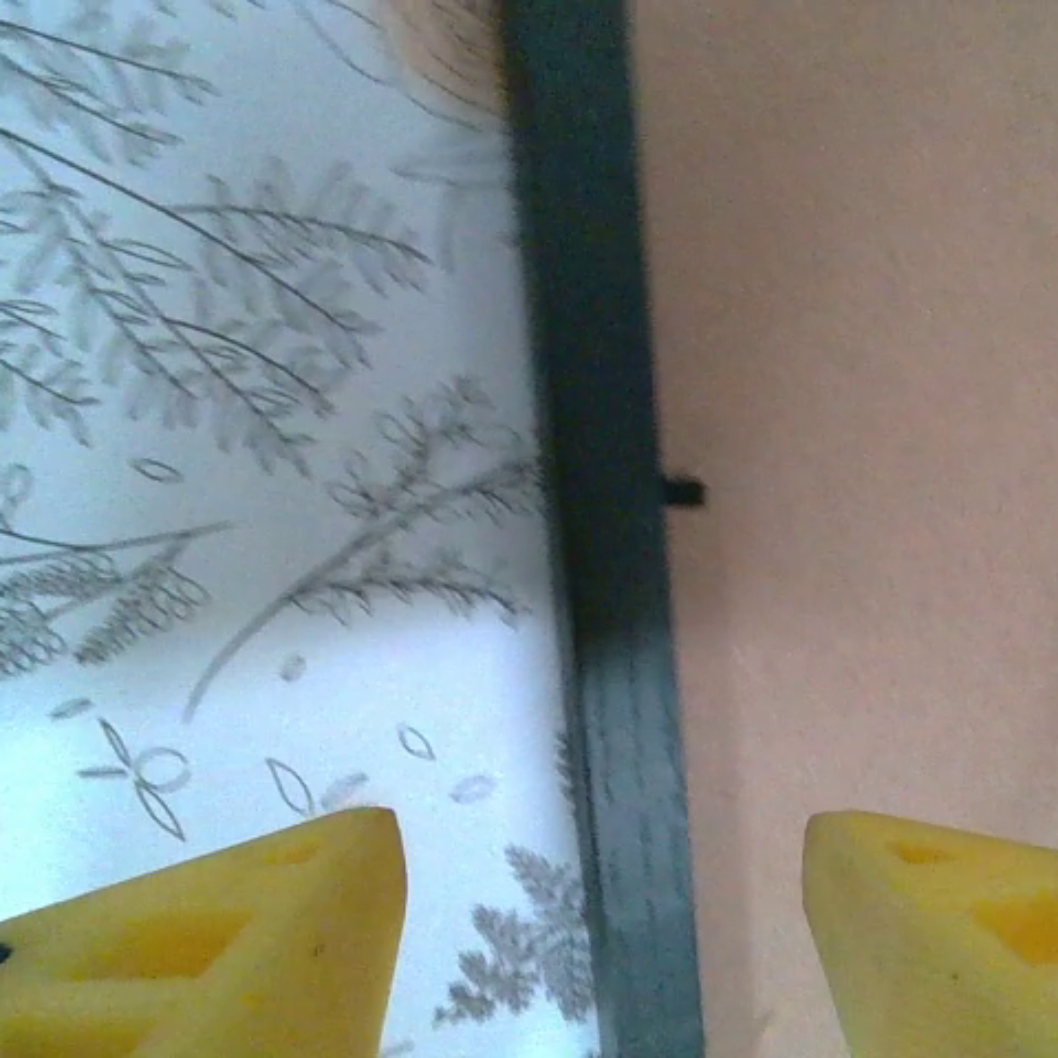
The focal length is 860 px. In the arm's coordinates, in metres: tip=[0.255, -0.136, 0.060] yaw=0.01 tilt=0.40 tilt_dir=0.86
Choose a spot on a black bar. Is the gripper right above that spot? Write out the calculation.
Black bar: at (569, 89)
Going straight down, the gripper lands at: (570, 718)
Offset right in the picture ≈ 0.001 m
Offset up in the picture ≈ 0.089 m
Picture right, in the arm's axes = (cos(yaw), sin(yaw)) = (cos(0.01), sin(0.01)) = (1.000, 0.010)
Picture up, in the arm's axes = (-sin(yaw), cos(yaw)) = (-0.010, 1.000)
Move = offset right * picture right + offset up * picture up = 0.001 * (1.000, 0.010) + 0.089 * (-0.010, 1.000) = (0.000, 0.089) m
New position = tip + move = (0.255, -0.136) + (0.000, 0.089) = (0.255, -0.047) m
Length of the move = sqrt(0.000^2 + 0.089^2) = 0.089 m
Lined up (within 0.02 m)? 0.089 >= 0.02, so no
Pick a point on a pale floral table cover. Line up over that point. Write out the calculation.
Pale floral table cover: at (232, 594)
Going straight down, the gripper lands at: (570, 718)
Offset right in the picture ≈ -0.048 m
Offset up in the picture ≈ 0.020 m
Picture right, in the arm's axes = (cos(yaw), sin(yaw)) = (cos(0.01), sin(0.01)) = (1.000, 0.010)
Picture up, in the arm's axes = (-sin(yaw), cos(yaw)) = (-0.010, 1.000)
Move = offset right * picture right + offset up * picture up = -0.048 * (1.000, 0.010) + 0.020 * (-0.010, 1.000) = (-0.048, 0.020) m
New position = tip + move = (0.255, -0.136) + (-0.048, 0.020) = (0.207, -0.116) m
Length of the move = sqrt((-0.048)^2 + 0.020^2) = 0.052 m
Lined up before the move (within 0.02 m)? 0.052 >= 0.02, so no
